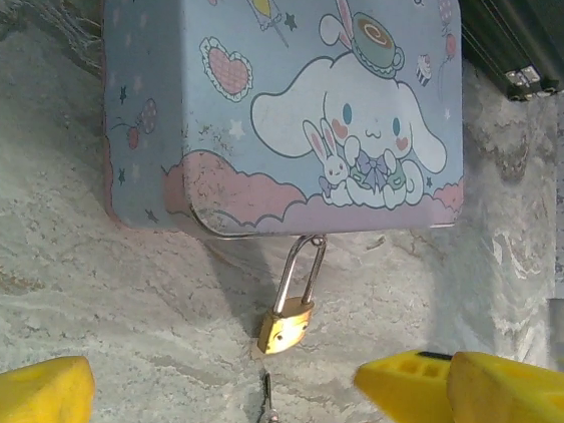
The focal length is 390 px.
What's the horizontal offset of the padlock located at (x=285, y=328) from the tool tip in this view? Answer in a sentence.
The left/right displacement of the padlock located at (x=285, y=328) relative to the tool tip is 0.9 centimeters right.
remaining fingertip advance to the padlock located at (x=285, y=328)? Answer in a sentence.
Only counting the approach direction, the padlock located at (x=285, y=328) is forward of the fingertip plane by 9.5 centimeters.
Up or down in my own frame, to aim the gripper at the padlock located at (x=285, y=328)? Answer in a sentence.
In the gripper's frame, the vertical direction toward the padlock located at (x=285, y=328) is down.
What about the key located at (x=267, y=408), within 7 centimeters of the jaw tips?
No
